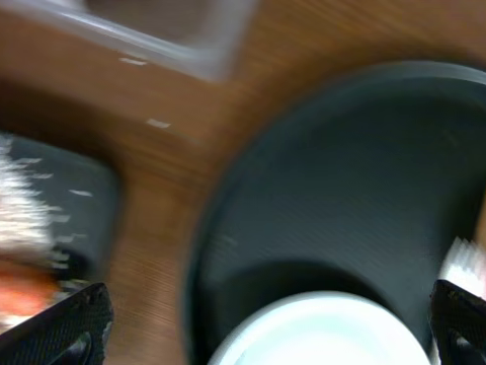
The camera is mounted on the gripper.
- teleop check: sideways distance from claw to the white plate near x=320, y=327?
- Just about 4 centimeters to the right.
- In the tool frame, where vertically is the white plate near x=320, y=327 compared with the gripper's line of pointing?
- Around 15 centimeters down, I think.
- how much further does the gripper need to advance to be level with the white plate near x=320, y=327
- 12 centimeters.
